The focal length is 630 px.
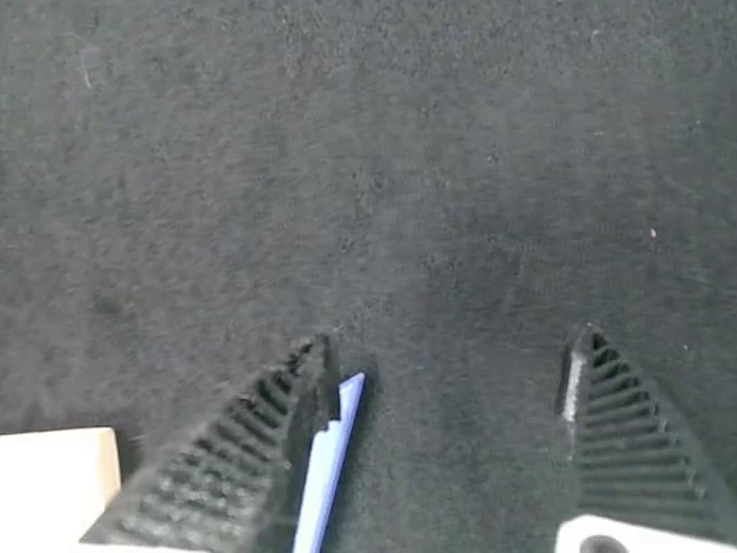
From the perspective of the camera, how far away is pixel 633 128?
0.150 metres

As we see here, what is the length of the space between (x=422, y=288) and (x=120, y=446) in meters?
0.086

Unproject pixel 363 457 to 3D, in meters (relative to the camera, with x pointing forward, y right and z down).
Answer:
(0.157, -0.001, 0.045)

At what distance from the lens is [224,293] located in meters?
0.160

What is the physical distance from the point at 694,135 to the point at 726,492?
0.310ft

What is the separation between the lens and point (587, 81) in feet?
0.495

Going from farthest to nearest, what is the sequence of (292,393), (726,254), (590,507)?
(726,254) > (292,393) > (590,507)

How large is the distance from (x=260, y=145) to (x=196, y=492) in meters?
0.095

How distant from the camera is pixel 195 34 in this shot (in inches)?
6.31

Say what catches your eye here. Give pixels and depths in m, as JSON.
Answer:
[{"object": "blue triangle", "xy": [320, 485], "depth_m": 0.152}]

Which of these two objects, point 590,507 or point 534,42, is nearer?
point 590,507

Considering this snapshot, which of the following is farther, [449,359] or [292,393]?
[449,359]

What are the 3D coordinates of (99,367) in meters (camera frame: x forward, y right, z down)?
(0.164, -0.068, 0.023)

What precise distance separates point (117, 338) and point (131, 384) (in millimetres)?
12

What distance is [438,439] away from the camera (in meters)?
0.154

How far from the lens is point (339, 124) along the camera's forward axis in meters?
0.157

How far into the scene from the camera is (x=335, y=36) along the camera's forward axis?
157 millimetres

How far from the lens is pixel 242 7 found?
6.26 inches
